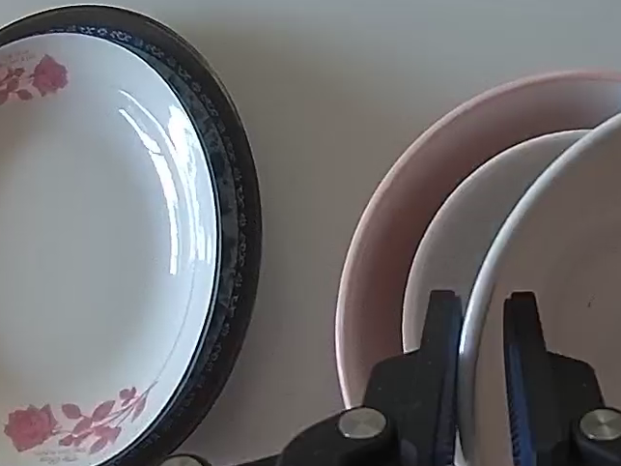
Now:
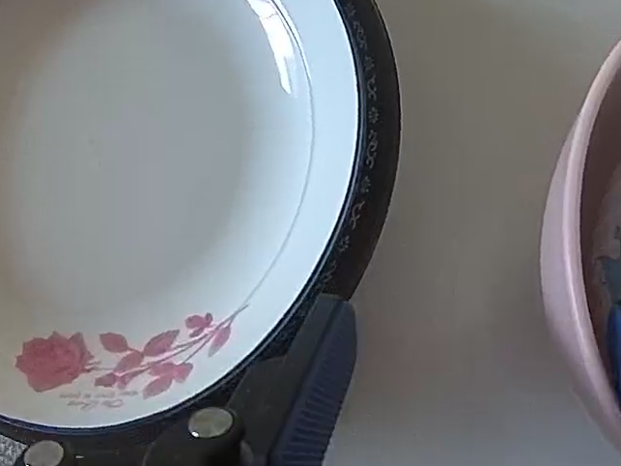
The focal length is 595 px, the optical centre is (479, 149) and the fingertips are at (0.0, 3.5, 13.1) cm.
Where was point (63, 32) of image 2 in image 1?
[10, 161]
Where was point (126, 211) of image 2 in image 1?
[71, 307]
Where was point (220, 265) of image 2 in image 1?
[139, 349]
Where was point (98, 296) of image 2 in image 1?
[59, 374]
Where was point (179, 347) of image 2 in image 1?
[114, 414]
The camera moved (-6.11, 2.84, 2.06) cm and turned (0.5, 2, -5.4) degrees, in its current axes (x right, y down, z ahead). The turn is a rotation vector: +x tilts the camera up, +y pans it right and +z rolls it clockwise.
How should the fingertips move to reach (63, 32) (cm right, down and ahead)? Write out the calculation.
Same point in image 1: (10, 161)
Lens distortion: too large to triangulate
Depth ≈ 16.6 cm
Right of the camera ≈ -14.4 cm
Down from the camera ≈ -4.1 cm
Offset = (right, down, depth) - fingertips = (-14.4, -4.1, 16.6) - (0.0, 3.5, 13.1) = (-14.4, -7.6, 3.5) cm
Between the fingers? no
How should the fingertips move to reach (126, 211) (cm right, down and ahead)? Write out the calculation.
Same point in image 1: (71, 307)
Lens distortion: too large to triangulate
Depth ≈ 15.6 cm
Right of the camera ≈ -10.7 cm
Down from the camera ≈ 1.9 cm
Offset = (right, down, depth) - fingertips = (-10.7, 1.9, 15.6) - (0.0, 3.5, 13.1) = (-10.7, -1.6, 2.5) cm
Between the fingers? no
